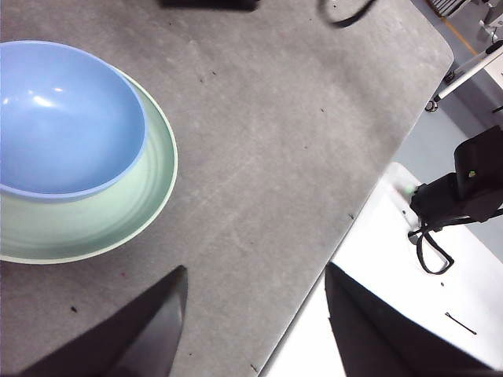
**Question:** Which of the plate at (42, 233) and the bowl at (74, 129) is closer to the fingertips of the robot arm? Answer in a sentence.
**Answer:** The plate is nearer.

